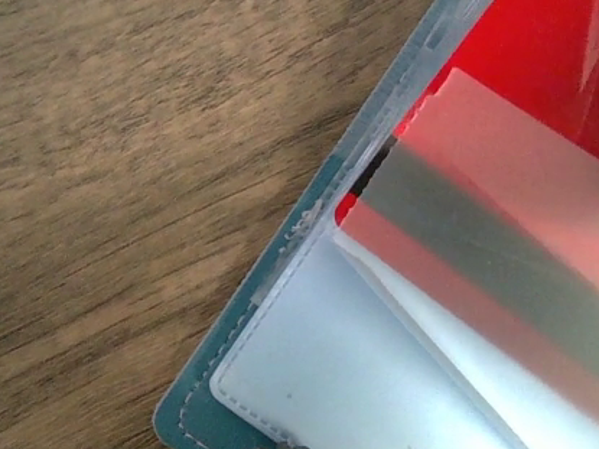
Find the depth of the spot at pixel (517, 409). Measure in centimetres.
roughly 8.9 cm
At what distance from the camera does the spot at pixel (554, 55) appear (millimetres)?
roughly 78 mm
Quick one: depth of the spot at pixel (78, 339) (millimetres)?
roughly 95 mm
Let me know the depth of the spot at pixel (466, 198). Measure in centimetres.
roughly 8.4 cm
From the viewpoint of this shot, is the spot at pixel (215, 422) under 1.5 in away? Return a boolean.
false
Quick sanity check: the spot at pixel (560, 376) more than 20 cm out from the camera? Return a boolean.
false
